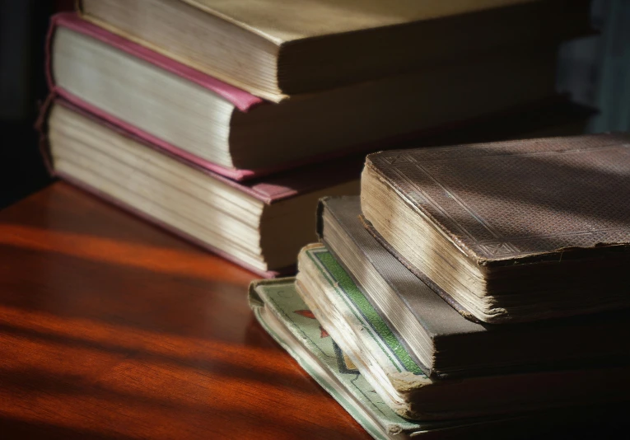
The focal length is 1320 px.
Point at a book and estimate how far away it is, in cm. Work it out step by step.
Location: (286, 124)
Edge pixels: (51, 87), (549, 95)
Apparent size = √((549 − 51)² + (95 − 87)²) = 498 px
True size ≈ 24.0 cm
Depth = focal length × true size ÷ apparent size = 1320 × 24.0 ÷ 498 = 63.6 cm
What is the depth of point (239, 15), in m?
0.59
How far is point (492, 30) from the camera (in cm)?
66.0
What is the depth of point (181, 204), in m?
0.63
